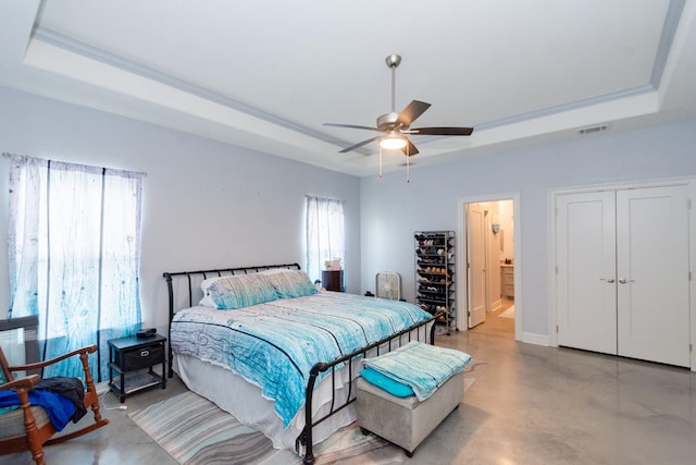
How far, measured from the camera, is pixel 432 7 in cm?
222

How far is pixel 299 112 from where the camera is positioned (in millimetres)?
4043

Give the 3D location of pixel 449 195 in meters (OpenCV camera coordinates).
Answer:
(1.71, -0.62, 5.53)

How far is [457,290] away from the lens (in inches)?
214

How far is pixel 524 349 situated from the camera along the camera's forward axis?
14.9 ft

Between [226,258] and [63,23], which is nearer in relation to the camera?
[63,23]

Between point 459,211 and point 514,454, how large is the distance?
12.1 feet

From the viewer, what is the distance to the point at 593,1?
2189 mm

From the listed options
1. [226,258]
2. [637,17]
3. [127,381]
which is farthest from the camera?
[226,258]

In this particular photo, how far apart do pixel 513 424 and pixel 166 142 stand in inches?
176

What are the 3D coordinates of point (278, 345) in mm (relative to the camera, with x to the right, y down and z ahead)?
(-516, 845, 2463)

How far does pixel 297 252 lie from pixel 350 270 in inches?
57.3

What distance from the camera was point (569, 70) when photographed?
3.05 meters

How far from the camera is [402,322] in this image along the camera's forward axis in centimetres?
333

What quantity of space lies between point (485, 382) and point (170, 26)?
4.31 meters

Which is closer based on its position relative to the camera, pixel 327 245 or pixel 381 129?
pixel 381 129

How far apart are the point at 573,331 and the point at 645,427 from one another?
195 centimetres

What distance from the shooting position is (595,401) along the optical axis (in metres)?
3.09

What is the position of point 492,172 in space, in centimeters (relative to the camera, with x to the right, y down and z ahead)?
(222, -92, 508)

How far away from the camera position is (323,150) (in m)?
5.00

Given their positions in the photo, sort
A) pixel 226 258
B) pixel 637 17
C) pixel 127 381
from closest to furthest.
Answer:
1. pixel 637 17
2. pixel 127 381
3. pixel 226 258

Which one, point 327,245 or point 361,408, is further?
point 327,245

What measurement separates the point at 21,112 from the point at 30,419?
254cm
